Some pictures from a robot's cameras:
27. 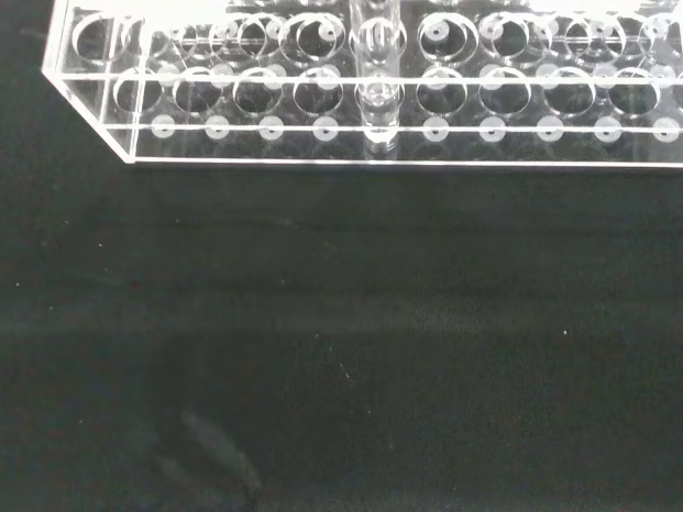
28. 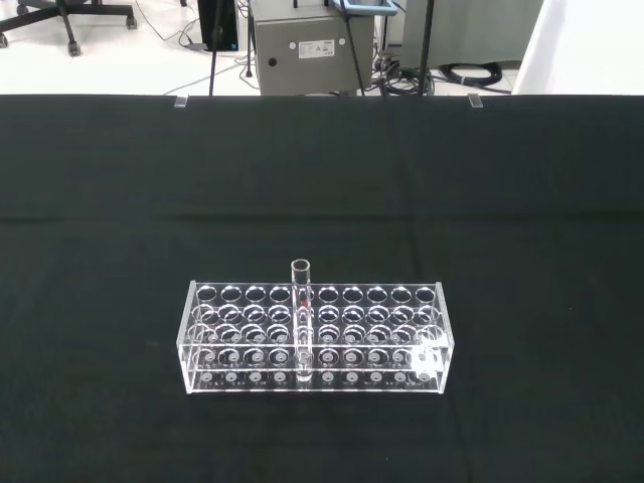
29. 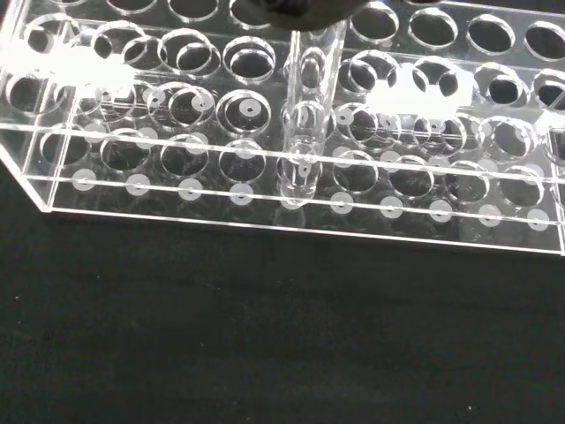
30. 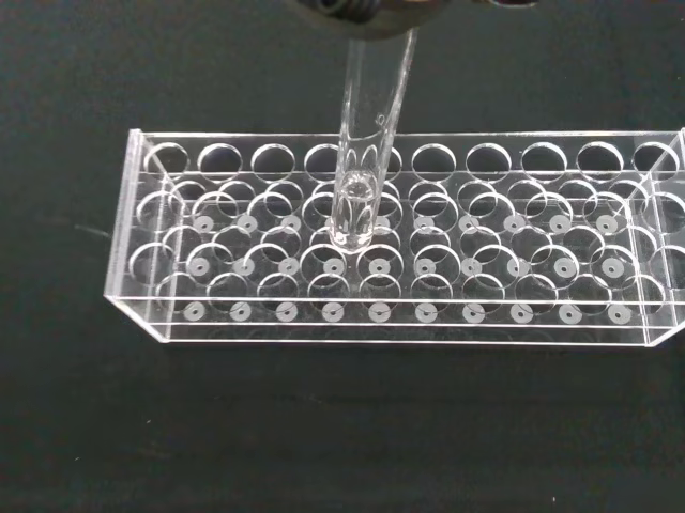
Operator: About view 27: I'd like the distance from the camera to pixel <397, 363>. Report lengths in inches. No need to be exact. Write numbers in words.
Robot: ten inches
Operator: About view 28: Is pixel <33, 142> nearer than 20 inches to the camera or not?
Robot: no
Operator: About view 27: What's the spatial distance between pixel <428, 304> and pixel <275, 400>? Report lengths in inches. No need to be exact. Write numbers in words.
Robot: three inches
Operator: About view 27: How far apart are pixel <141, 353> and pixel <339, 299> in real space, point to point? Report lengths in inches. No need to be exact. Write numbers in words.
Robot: three inches
